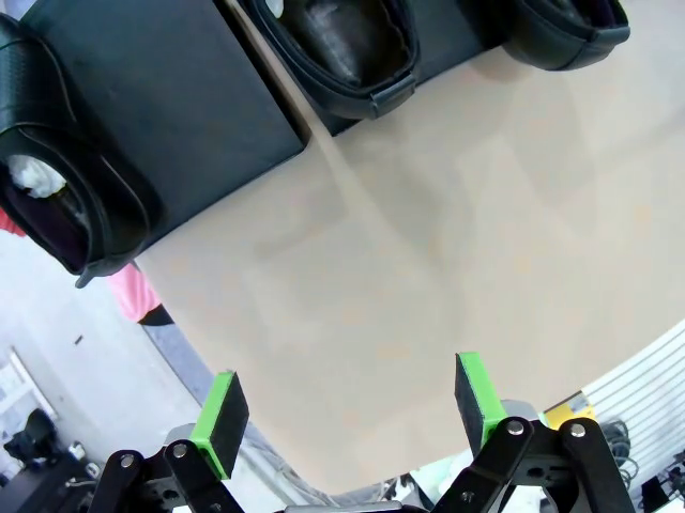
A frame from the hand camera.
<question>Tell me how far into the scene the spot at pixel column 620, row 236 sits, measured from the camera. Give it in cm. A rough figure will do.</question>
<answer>Approximately 33 centimeters.</answer>
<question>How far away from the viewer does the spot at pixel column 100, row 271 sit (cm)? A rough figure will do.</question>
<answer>I'd say 23 centimeters.</answer>
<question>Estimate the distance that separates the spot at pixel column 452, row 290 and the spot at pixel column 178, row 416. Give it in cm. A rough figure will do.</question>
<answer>It's about 166 centimeters.</answer>
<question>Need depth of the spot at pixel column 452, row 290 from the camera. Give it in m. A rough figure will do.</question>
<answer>0.36 meters or so.</answer>
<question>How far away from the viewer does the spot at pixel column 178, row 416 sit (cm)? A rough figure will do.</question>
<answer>The camera is 159 centimeters from the spot at pixel column 178, row 416.</answer>
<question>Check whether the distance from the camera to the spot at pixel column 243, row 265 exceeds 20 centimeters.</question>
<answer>yes</answer>
